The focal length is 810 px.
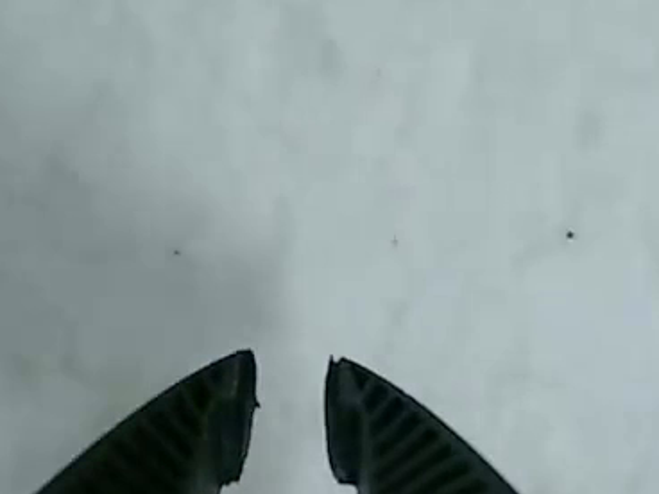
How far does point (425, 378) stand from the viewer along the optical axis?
18.6 centimetres

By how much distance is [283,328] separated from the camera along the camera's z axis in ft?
0.59

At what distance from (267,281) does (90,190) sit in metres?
0.04

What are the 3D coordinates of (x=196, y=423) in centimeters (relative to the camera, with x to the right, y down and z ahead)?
(-1.9, 2.5, 11.5)

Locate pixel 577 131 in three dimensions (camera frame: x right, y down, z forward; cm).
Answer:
(5.7, -2.6, 18.7)

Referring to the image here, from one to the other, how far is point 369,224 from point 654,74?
7.3 cm

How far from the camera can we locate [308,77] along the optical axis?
0.585ft

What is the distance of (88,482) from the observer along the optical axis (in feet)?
0.33

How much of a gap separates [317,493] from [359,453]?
2.77 inches

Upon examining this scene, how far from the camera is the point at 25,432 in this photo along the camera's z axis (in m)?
0.17

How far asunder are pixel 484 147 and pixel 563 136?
0.061 ft

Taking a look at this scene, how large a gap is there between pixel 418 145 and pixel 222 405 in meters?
0.09

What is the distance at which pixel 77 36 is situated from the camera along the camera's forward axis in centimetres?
17.1

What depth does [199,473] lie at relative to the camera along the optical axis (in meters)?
0.11

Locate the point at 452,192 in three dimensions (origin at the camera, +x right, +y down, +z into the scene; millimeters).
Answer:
(28, -12, 185)

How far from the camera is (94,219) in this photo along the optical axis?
0.17m

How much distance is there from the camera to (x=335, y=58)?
17.9 cm

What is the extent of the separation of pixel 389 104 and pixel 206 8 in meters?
0.04
